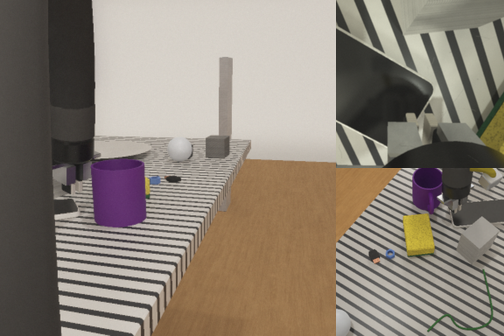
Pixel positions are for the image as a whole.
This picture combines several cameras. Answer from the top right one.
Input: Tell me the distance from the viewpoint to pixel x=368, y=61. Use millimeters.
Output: 124 mm.
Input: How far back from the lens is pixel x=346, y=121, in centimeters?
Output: I'd estimate 12.5 cm.
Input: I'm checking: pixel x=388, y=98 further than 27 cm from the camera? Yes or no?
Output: No
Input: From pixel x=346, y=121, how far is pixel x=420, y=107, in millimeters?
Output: The distance is about 65 mm.
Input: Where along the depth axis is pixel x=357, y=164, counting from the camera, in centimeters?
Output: 14.0 cm or so.
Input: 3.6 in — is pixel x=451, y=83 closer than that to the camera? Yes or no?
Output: No
